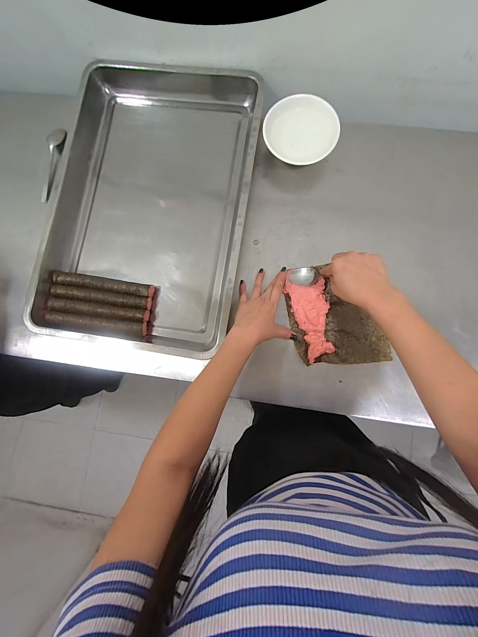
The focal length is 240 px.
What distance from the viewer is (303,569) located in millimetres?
146

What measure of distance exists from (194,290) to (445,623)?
18.74 inches

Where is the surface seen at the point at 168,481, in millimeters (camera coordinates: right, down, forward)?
(-81, 188, 281)

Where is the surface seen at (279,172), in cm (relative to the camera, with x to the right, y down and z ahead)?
(8.7, -31.6, 52.8)

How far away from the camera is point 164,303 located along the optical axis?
505mm

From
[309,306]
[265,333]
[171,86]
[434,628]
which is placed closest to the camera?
[434,628]

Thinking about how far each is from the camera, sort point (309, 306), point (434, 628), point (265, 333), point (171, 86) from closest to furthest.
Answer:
1. point (434, 628)
2. point (265, 333)
3. point (309, 306)
4. point (171, 86)

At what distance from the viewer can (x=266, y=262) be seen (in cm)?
49.8

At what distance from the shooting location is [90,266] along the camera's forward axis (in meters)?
0.517

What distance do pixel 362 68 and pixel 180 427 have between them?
2.426 feet

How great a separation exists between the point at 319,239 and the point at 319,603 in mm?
524

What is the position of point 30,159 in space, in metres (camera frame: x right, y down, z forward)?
(-0.487, -0.373, 0.571)

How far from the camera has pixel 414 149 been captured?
0.493m

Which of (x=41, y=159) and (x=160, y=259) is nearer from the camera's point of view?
(x=160, y=259)

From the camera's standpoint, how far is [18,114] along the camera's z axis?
0.576 meters

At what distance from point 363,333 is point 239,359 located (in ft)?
0.873

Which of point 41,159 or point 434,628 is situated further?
point 41,159

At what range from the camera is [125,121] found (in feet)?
1.748

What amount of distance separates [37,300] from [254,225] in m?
0.455

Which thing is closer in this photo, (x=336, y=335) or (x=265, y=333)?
(x=265, y=333)

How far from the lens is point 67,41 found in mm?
525

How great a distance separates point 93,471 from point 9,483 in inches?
15.10

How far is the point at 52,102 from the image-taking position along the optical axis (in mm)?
574
